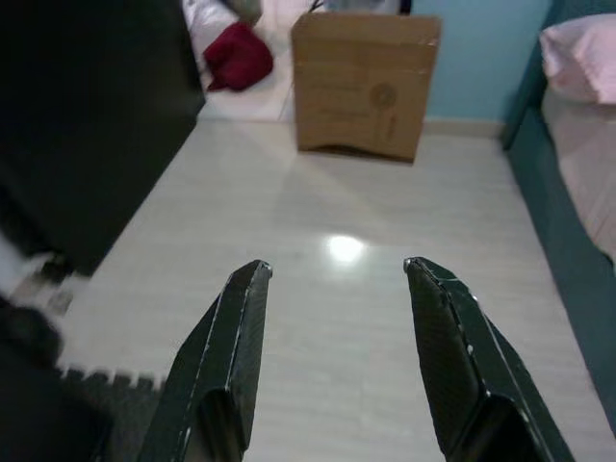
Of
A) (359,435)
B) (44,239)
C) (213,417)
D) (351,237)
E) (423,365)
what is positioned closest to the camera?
(213,417)

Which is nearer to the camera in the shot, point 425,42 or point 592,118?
point 592,118

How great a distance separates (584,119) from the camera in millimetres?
877

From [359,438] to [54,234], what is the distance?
2.487 ft

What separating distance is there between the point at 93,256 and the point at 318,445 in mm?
696

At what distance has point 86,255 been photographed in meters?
0.95

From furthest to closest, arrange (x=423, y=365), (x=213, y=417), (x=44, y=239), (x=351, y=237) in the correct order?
(x=351, y=237) > (x=44, y=239) > (x=423, y=365) > (x=213, y=417)

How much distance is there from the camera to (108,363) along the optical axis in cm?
83.6

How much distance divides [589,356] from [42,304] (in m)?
1.21

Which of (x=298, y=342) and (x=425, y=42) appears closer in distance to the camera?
(x=298, y=342)

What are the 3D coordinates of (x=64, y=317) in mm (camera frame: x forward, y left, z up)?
(912, 572, -187)

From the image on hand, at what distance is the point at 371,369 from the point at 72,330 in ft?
2.19

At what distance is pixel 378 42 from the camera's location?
3.292ft

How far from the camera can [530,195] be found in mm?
1106

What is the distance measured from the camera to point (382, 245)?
1030 mm

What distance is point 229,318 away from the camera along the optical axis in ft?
0.26

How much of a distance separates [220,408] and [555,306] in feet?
3.38

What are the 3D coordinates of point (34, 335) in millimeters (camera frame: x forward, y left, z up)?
(789, 556, -198)

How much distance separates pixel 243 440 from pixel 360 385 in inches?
30.03

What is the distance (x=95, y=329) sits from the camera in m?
0.89

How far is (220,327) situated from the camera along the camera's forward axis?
7.8cm

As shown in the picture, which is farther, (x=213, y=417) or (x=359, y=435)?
(x=359, y=435)

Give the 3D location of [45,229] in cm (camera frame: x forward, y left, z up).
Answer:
(84.8, 57.5, 1.4)
